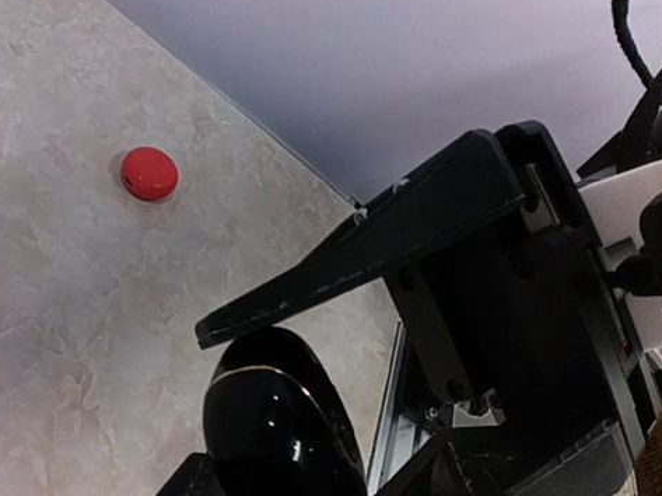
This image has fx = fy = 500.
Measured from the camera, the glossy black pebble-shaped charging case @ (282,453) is 8.6 centimeters away.
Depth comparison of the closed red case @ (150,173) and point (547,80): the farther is point (547,80).
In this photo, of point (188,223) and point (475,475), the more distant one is point (188,223).
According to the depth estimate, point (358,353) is 44.5 centimeters from the camera.
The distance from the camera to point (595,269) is 11.9 centimeters.
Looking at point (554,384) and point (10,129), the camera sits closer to point (554,384).
